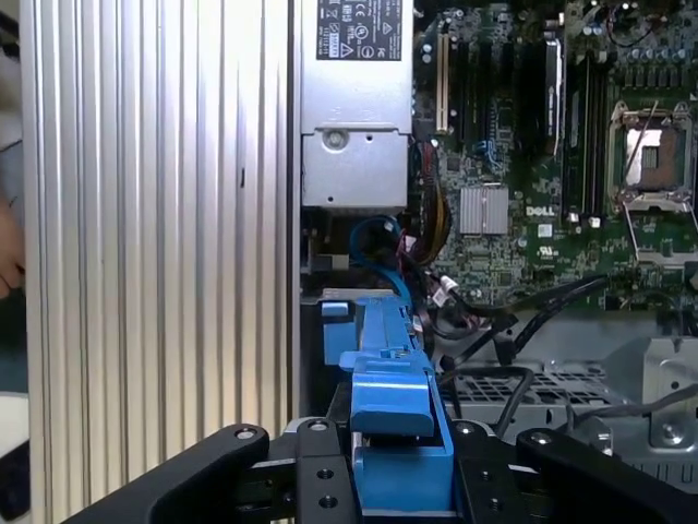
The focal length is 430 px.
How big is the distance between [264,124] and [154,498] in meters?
0.39

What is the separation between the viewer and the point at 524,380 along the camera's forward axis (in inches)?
9.12

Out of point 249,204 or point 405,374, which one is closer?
point 405,374

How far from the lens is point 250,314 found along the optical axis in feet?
1.40

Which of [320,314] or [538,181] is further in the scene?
[538,181]

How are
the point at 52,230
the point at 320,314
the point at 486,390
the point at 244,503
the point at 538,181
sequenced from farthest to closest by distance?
the point at 52,230
the point at 538,181
the point at 486,390
the point at 320,314
the point at 244,503

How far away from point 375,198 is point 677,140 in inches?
12.87

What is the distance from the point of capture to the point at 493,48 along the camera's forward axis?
389mm

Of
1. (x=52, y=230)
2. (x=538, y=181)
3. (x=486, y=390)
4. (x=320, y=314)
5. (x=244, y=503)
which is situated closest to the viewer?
(x=244, y=503)

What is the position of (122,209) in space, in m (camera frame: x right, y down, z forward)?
(-0.225, -0.057, 0.425)

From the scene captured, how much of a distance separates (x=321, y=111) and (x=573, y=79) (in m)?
0.26

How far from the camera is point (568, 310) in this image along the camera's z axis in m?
0.42

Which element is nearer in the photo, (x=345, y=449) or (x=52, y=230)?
(x=345, y=449)

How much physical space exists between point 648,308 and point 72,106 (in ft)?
1.92

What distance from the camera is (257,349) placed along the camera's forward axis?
0.43 meters

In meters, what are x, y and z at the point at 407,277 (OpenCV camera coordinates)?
(0.044, 0.009, 0.333)

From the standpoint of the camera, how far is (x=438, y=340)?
0.41m

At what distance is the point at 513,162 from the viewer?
396 millimetres

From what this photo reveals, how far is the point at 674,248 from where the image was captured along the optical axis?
39.9 centimetres

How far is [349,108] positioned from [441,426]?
0.639 feet

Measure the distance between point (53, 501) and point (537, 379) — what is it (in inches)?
19.54

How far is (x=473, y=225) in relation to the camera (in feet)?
1.30

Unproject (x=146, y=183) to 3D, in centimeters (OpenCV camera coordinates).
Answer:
(-19.9, -8.1, 41.9)
